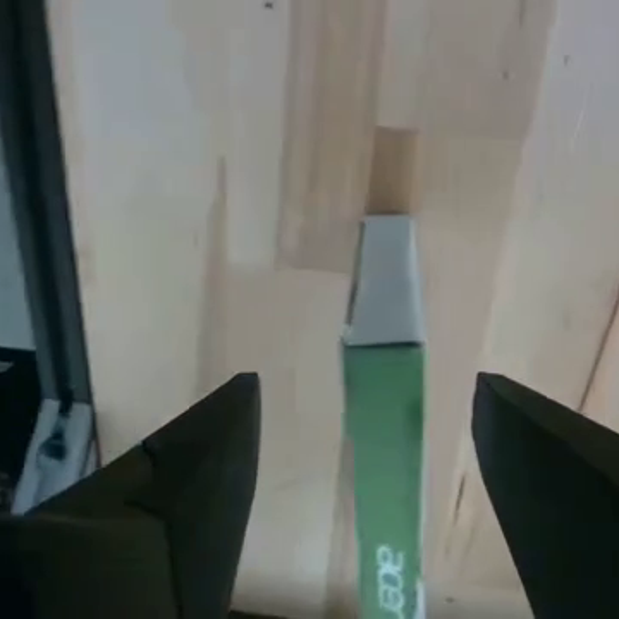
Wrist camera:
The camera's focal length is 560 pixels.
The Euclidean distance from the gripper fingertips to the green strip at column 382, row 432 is 7 mm.
